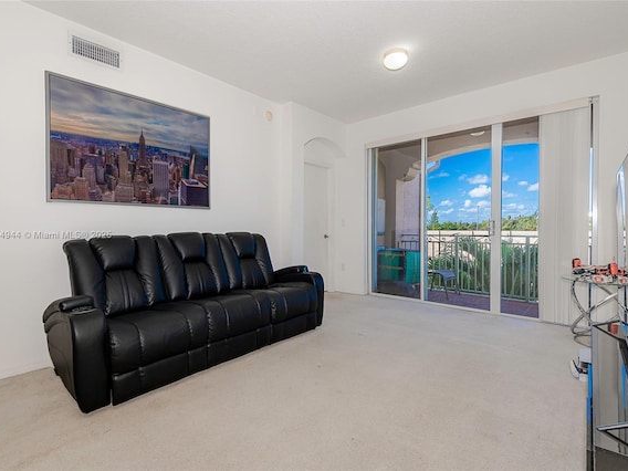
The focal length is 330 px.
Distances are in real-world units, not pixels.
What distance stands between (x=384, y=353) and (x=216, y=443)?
1.50 m

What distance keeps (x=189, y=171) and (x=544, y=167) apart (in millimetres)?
3778

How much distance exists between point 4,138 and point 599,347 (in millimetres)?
3820

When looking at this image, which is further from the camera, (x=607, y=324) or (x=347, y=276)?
(x=347, y=276)

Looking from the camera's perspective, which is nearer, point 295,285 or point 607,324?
point 607,324

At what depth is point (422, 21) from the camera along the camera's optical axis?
2.60 meters

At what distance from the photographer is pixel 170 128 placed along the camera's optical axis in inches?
131

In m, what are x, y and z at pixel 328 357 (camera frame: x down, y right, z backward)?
(0.96, 0.12, -2.59)

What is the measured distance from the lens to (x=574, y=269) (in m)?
2.86

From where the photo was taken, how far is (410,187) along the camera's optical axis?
15.2 ft

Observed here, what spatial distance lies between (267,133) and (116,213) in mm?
2099

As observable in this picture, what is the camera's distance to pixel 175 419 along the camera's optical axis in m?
1.78

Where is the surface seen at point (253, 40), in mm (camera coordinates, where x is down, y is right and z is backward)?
(-1714, -526, -2916)

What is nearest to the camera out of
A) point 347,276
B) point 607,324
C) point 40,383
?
point 607,324

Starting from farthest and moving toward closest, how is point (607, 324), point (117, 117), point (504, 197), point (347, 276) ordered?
point (347, 276) > point (504, 197) > point (117, 117) > point (607, 324)

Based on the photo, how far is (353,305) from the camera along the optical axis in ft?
14.3

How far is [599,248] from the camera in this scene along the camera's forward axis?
10.3 feet

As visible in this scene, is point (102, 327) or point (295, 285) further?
point (295, 285)

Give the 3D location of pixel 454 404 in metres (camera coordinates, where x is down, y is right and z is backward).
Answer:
(0.97, 0.82, -1.88)

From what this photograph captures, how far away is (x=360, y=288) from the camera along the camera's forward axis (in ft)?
16.8

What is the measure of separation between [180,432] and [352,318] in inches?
91.4

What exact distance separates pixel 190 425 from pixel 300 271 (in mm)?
1922

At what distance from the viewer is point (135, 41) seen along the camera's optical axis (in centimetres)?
298
